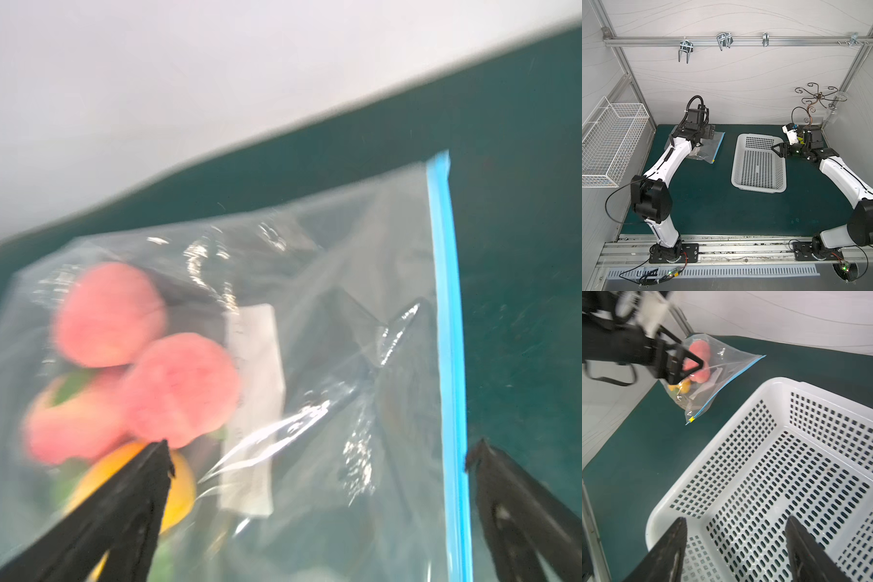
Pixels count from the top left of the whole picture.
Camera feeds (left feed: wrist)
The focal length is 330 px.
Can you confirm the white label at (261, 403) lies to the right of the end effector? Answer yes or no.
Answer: no
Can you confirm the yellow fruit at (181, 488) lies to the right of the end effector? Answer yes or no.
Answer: no
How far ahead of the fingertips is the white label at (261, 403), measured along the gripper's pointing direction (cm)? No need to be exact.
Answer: ~12 centimetres
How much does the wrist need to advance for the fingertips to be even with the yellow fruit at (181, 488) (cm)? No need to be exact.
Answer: ~9 centimetres
